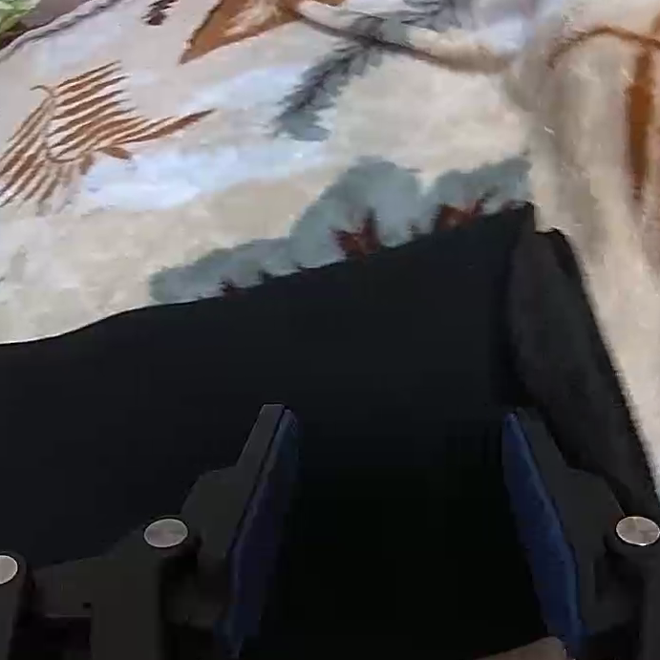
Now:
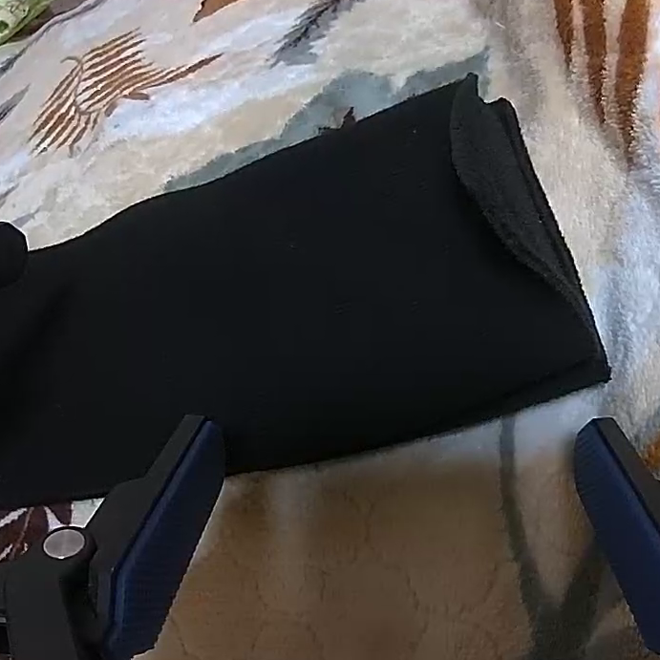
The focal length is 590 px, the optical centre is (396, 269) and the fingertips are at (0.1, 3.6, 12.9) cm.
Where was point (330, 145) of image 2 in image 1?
[367, 276]
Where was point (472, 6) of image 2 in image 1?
[506, 92]
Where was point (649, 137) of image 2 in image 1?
out of view
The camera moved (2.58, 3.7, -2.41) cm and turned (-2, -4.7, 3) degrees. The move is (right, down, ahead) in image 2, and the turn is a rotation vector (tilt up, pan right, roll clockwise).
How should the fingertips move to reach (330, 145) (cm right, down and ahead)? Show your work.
In image 1: (367, 276)
Lens distortion: small
Corrected for the turn = (367, 276) rotated by (2, 4.7, -3) degrees = (415, 256)
Shift in y = 256 − 145 = 111 px
Pixels from centre = 256 − 269 = -13 px
Depth = (focal length × move down − pixels from centre × move ahead) ÷ shift = (590 × 3.7 − (-13) × (-2.41)) ÷ 111 = (2183 − 31.33) ÷ 111 = 2151.67 ÷ 111 = 19.4 cm
Right of the camera = (x − centre x) × depth ÷ focal length = (330 − 396) × 19.4 ÷ 590 = -2.2 cm
Down from the camera = (y − centre y) × depth ÷ focal length = (145 − 269) × 19.4 ÷ 590 = -4.1 cm
From the fingertips = (right, down, depth) − fingertips = (-2.2, -4.1, 19.4) − (0.1, 3.6, 12.9) = (-2.3, -7.7, 6.5) cm
Between the fingers? no
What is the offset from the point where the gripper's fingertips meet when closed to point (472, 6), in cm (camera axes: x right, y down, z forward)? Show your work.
In image 1: (506, 92)
Lens distortion: noticeable, but triangulation still works here
Corrected for the turn = (506, 92) rotated by (2, 4.7, -3) degrees = (548, 59)
Shift in x = 548 − 472 = 76 px
Pixels from centre = 548 − 396 = 152 px
Depth = (focal length × move right − pixels from centre × move ahead) ÷ shift = (590 × 2.58 − 152 × (-2.41)) ÷ 76 = (1522.2 − (-366.32)) ÷ 76 = 1888.52 ÷ 76 = 24.8 cm
Right of the camera ≈ 3.5 cm
Down from the camera ≈ -12.0 cm
From the fingertips = (right, down, depth) − fingertips = (3.5, -12.0, 24.8) − (0.1, 3.6, 12.9) = (3.4, -15.6, 11.9) cm
Between the fingers? no
